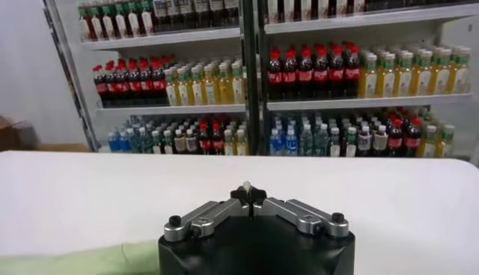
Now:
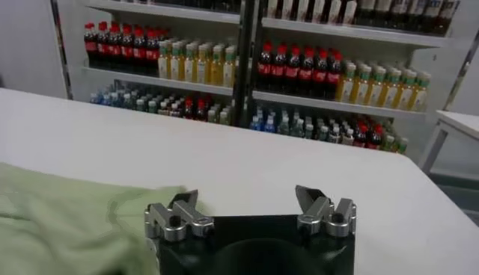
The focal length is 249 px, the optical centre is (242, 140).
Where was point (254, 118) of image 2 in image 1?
[273, 131]
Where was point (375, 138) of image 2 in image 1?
[413, 131]
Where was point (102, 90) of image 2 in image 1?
[119, 127]
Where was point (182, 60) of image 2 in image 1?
[190, 84]
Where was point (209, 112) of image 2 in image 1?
[226, 132]
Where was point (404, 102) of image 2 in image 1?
[441, 85]
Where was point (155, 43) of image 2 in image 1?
[160, 73]
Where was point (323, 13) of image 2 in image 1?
[330, 6]
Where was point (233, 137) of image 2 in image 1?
[247, 168]
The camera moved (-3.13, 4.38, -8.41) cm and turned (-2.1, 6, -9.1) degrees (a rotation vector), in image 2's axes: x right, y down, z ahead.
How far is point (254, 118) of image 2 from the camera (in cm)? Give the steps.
Match in image 1: (273, 131)
Lens distortion: small
Corrected for the turn = (273, 131) rotated by (2.1, -6, 9.1) degrees = (249, 125)
Parallax in y = 125 - 118 = 7 px, too small to triangulate
Depth ≈ 140.5 cm
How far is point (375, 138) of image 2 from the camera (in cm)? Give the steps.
Match in image 1: (413, 131)
Lens distortion: small
Corrected for the turn = (413, 131) rotated by (2.1, -6, 9.1) degrees = (377, 146)
Parallax in y = 146 - 138 = 8 px, too small to triangulate
Depth ≈ 132.6 cm
